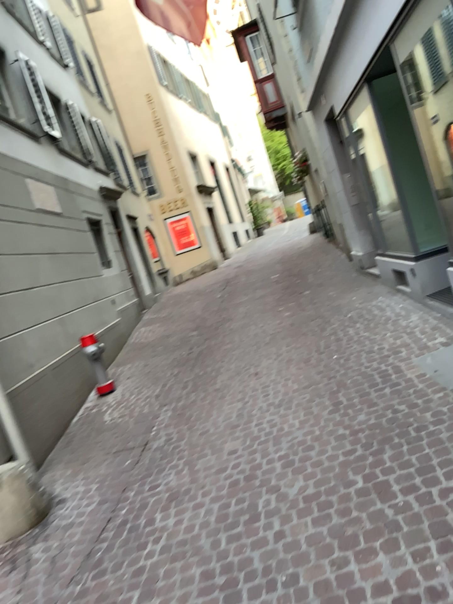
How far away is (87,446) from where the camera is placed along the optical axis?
4.72 meters

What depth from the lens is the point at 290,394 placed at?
4.27 metres

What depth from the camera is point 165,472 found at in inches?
146

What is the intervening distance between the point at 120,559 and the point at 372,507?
1477 millimetres

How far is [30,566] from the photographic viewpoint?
123 inches

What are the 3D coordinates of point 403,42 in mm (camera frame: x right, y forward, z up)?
(1331, 3824, 1948)

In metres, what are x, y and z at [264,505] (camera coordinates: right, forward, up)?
(0.20, 2.81, -1.14)

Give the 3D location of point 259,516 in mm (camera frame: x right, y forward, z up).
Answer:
(173, 2721, -1164)

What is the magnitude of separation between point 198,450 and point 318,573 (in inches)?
70.9

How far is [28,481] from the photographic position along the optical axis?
369 centimetres

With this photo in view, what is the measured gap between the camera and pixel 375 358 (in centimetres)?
429

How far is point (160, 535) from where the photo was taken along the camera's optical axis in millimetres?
2951

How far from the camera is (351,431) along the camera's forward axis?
319cm

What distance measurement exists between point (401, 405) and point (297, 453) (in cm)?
74

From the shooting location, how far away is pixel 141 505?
11.1 ft
